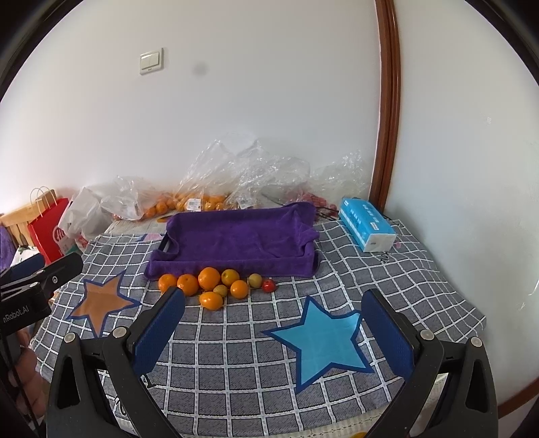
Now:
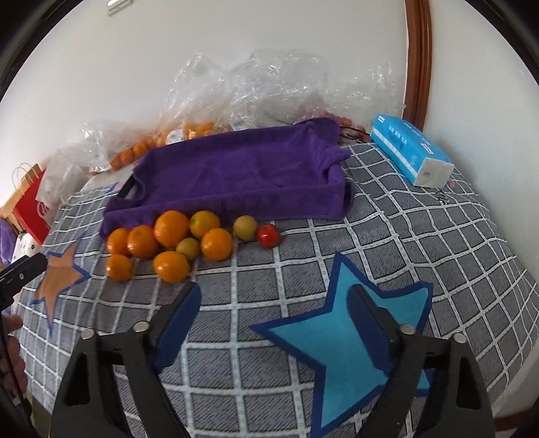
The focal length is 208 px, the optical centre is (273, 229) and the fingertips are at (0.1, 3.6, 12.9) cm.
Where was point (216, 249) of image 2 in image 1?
[239, 291]
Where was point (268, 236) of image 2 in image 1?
[269, 286]
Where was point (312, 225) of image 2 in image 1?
[294, 280]
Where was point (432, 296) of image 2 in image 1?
[363, 318]
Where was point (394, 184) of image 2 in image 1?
[349, 252]
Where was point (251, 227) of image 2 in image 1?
[258, 280]
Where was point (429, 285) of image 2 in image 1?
[360, 312]
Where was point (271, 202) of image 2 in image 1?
[269, 266]
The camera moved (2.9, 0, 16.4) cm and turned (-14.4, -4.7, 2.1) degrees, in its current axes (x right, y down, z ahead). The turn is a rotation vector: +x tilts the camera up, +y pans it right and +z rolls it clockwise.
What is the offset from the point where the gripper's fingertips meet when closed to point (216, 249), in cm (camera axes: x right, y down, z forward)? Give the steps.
In image 1: (239, 291)
Lens distortion: small
Without the rotation = (239, 291) rotated by (14.4, 4.7, -2.1) degrees = (259, 237)
Disparity in x = 259 - 216 = 43 px
Pixels from centre = 259 - 273 = -14 px
Depth = (focal length × move right - pixels from centre × move ahead) / disparity = (208 × 2.9 - (-14) × 16.4) / 43 = (603.2 - (-229.6)) / 43 = 832.8 / 43 = 19.4 cm
Right of the camera ≈ -5.5 cm
Down from the camera ≈ 1.9 cm
From the fingertips = (right, down, depth) - fingertips = (-5.5, 1.9, 19.4) - (0.1, 3.6, 12.9) = (-5.6, -1.7, 6.5) cm
Would the fingertips close on that exact spot? no
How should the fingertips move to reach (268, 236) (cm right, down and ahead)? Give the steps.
In image 1: (269, 286)
Lens distortion: small
Without the rotation = (269, 286) rotated by (14.4, 4.7, -2.1) degrees = (287, 232)
Disparity in x = 287 - 268 = 19 px
Pixels from centre = 287 - 273 = 14 px
Depth = (focal length × move right - pixels from centre × move ahead) / disparity = (208 × 2.9 - 14 × 16.4) / 19 = (603.2 - 229.6) / 19 = 373.6 / 19 = 19.7 cm
Right of the camera = (x - centre x) × depth / focal length = (268 - 273) × 19.7 / 208 = -0.5 cm
Down from the camera = (y - centre y) × depth / focal length = (236 - 229) × 19.7 / 208 = 0.7 cm
From the fingertips = (right, down, depth) - fingertips = (-0.5, 0.7, 19.7) - (0.1, 3.6, 12.9) = (-0.6, -2.9, 6.8) cm
Would the fingertips close on that exact spot? no
